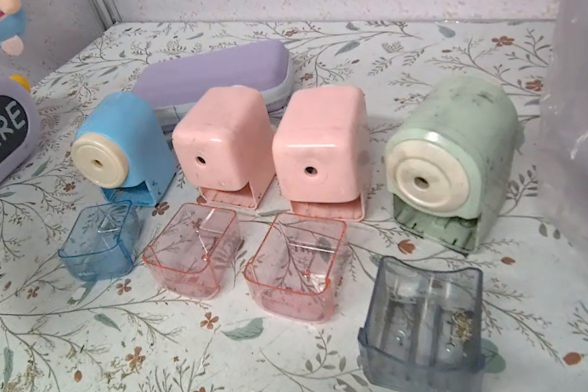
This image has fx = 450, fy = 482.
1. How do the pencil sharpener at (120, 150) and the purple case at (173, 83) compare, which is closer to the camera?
pencil sharpener
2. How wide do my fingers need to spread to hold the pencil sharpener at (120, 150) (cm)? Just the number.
8.9
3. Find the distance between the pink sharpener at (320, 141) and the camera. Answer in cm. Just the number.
28.1
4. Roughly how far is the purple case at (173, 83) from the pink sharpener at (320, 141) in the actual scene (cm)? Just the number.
23.2
